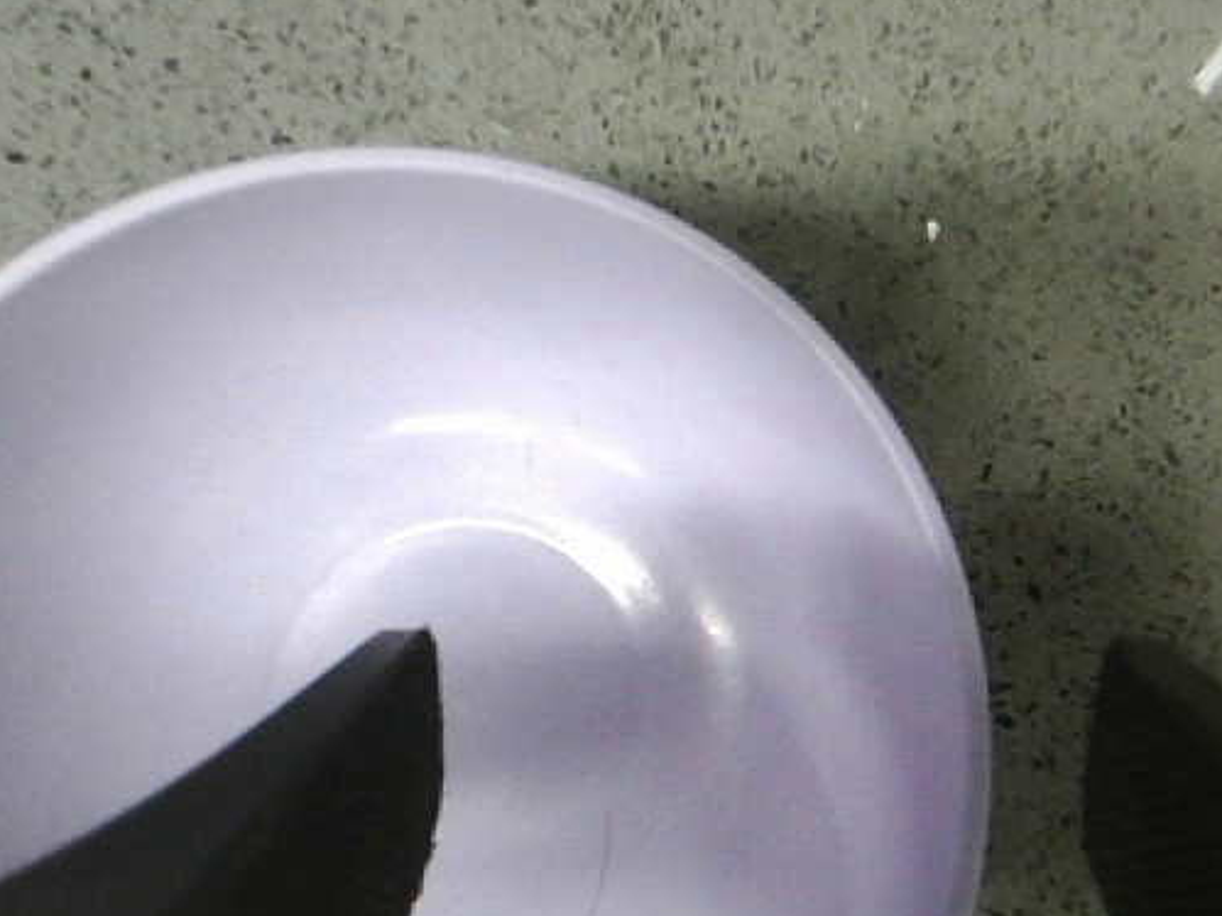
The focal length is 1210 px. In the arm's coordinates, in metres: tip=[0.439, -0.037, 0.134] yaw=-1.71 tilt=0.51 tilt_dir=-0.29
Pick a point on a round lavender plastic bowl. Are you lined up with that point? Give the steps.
Round lavender plastic bowl: at (361, 432)
Going straight down, the gripper lands at: (741, 679)
Offset right in the image ≈ -0.056 m
Offset up in the image ≈ 0.035 m
Image right, in the arm's axes = (cos(yaw), sin(yaw)) = (cos(-1.71), sin(-1.71)) = (-0.139, -0.990)
Image up, in the arm's axes = (-sin(yaw), cos(yaw)) = (0.990, -0.139)
Move = offset right * image right + offset up * image up = -0.056 * (-0.139, -0.990) + 0.035 * (0.990, -0.139) = (0.042, 0.051) m
Goal = tip + move = (0.439, -0.037) + (0.042, 0.051) = (0.481, 0.014) m
Length of the move = sqrt(0.042^2 + 0.051^2) = 0.066 m
Lined up (within 0.02 m)? 0.066 >= 0.02, so no
